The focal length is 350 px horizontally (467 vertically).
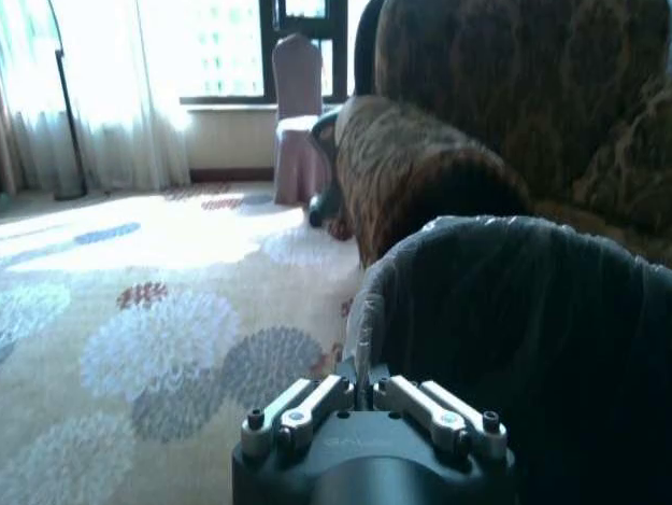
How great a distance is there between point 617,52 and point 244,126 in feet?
6.862

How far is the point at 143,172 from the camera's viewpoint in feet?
7.693

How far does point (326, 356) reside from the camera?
0.988 meters

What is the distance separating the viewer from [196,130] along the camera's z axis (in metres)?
2.418

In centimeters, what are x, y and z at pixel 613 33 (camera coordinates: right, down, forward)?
(69.2, -40.8, 85.3)

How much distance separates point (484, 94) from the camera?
88.9 centimetres

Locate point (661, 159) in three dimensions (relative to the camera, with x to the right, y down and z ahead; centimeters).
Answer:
(81.3, -17.3, 84.9)

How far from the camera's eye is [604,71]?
0.861 metres

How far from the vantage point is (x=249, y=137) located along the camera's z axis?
245.5cm

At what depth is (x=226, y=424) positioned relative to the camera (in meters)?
0.817

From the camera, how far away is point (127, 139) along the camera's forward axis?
7.561ft

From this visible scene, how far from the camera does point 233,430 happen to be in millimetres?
803

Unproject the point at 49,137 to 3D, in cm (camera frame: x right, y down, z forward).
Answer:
(-184.4, -55.6, 227.7)
